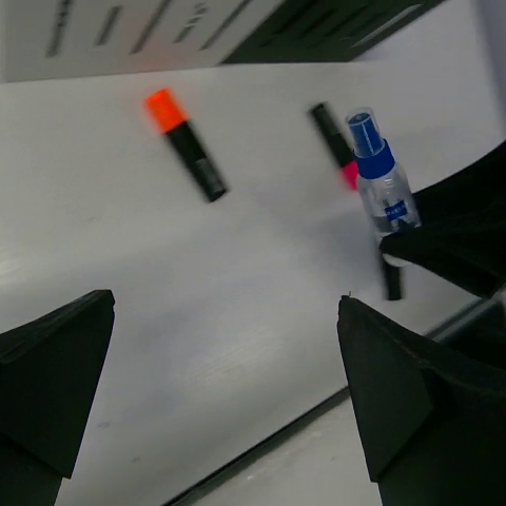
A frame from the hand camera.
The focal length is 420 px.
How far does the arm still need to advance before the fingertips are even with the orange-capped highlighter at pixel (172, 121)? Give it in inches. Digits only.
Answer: 9.1
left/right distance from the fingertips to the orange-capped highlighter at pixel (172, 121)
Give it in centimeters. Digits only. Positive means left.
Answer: 5.3
